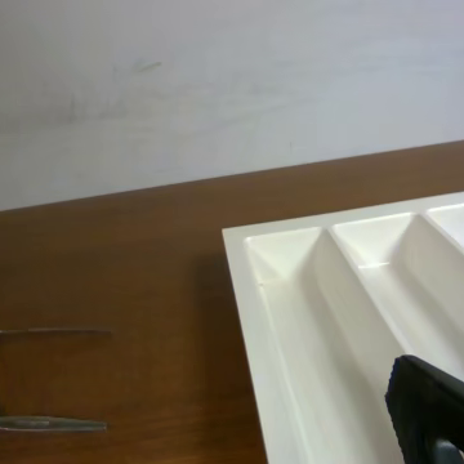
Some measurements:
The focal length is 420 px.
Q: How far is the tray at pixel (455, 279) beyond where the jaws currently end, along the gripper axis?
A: about 19.6 centimeters
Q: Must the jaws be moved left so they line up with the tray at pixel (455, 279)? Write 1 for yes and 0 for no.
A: 0
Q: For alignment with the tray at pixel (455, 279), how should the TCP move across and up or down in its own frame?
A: 19.7 centimeters to the right, then 9.7 centimeters down
